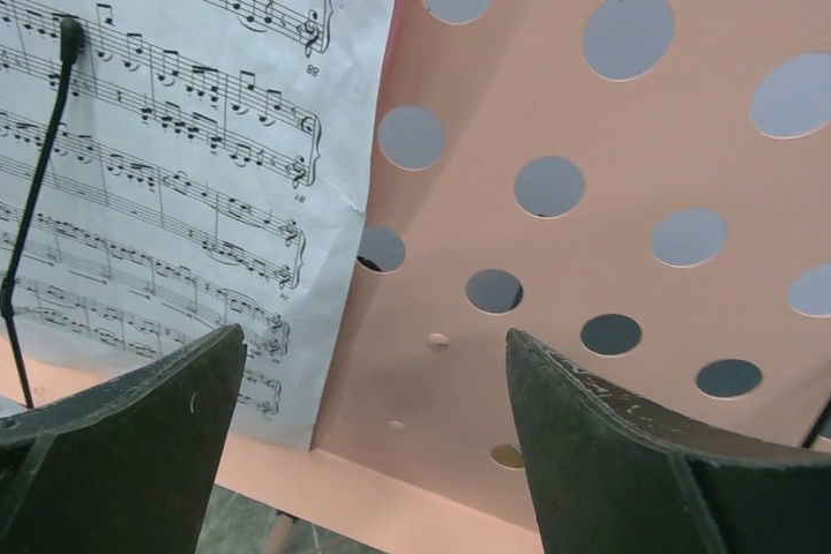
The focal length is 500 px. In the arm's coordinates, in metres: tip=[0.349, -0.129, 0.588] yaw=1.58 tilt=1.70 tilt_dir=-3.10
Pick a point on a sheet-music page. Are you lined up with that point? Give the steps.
Sheet-music page: pixel (170, 173)
Going straight down, the gripper lands at: (293, 519)
Error right in the image ≈ -0.076 m
Error up in the image ≈ 0.052 m
Image right, in the arm's axes = (cos(yaw), sin(yaw)) = (cos(1.58), sin(1.58)) = (-0.009, 1.000)
Image up, in the arm's axes = (-sin(yaw), cos(yaw)) = (-1.000, -0.009)
Move = error right × image right + error up × image up = -0.076 × (-0.009, 1.000) + 0.052 × (-1.000, -0.009) = (-0.051, -0.076) m
Target = tip + move = (0.349, -0.129) + (-0.051, -0.076) = (0.298, -0.205) m
Distance to move = √((-0.051)² + (-0.076)²) = 0.092 m
Lined up (within 0.02 m)? 0.092 ≥ 0.02, so no
